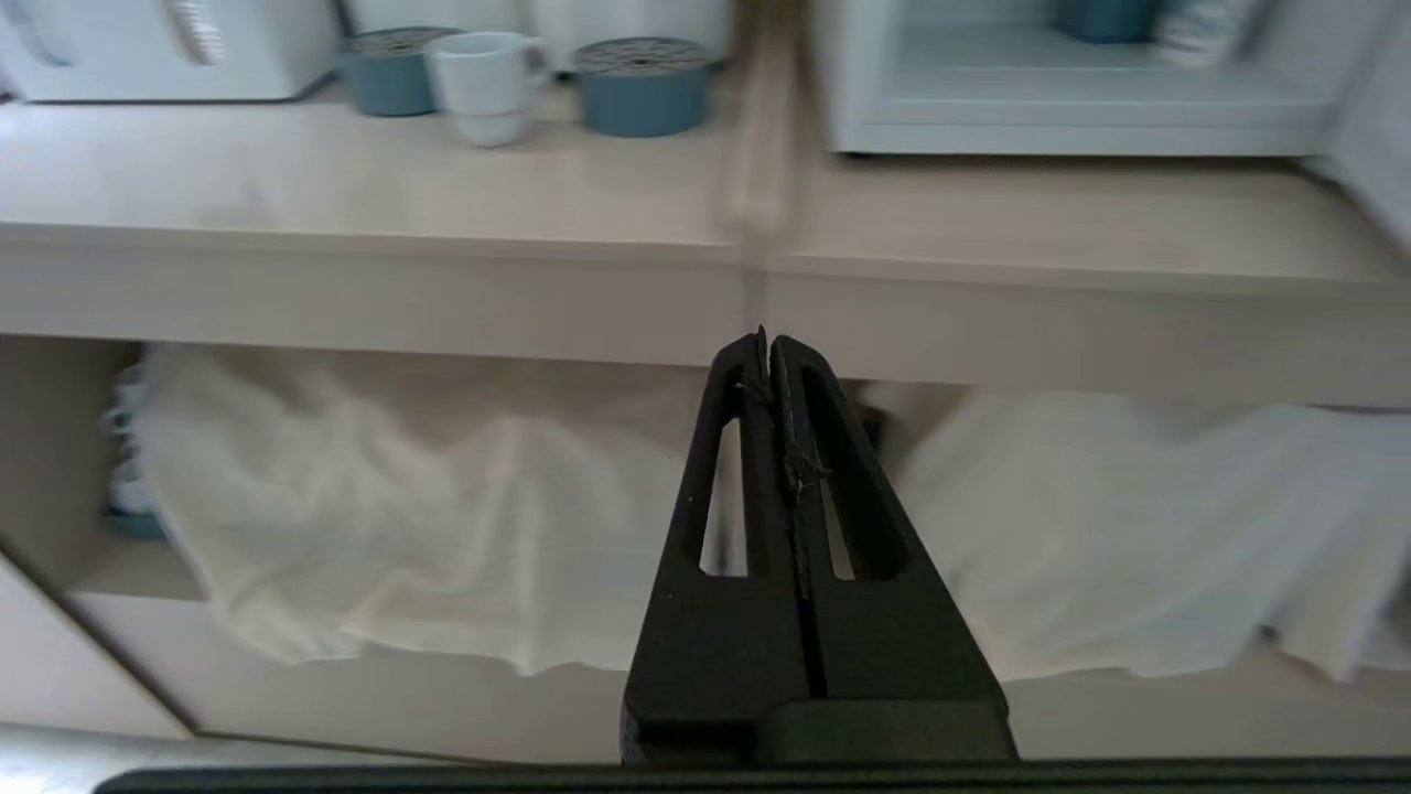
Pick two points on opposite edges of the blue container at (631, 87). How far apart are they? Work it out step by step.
Actual span ≈ 10.5 cm
Opposite edges: (580, 91), (708, 82)
Span in pixels = sqrt((708 - 580)^2 + (91 - 82)^2) = 128 px
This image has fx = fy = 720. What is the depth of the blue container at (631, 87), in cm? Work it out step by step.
Distance = focal length * actual span / span in pixels = 720 * 10.5 / 128 = 59.1 cm
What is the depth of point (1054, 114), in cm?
50.1
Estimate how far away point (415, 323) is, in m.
0.516
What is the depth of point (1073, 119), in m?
0.503
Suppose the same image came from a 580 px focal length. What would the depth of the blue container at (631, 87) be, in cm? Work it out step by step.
Distance = focal length * actual span / span in pixels = 580 * 10.5 / 128 = 47.6 cm
